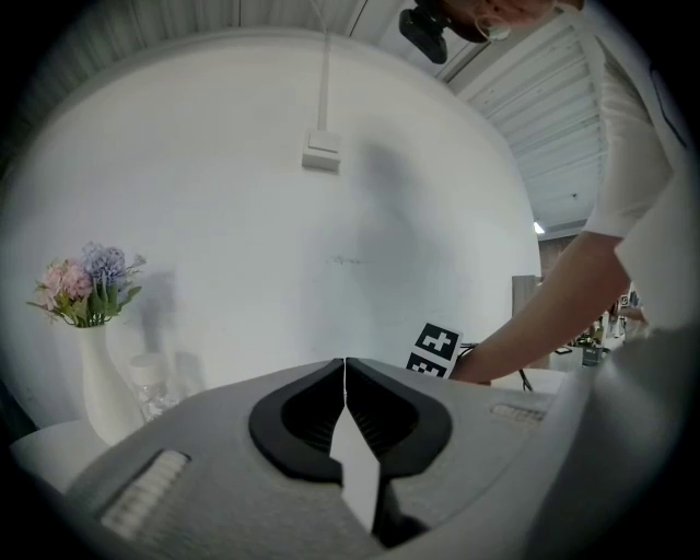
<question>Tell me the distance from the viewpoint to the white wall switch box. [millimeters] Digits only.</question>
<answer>310</answer>
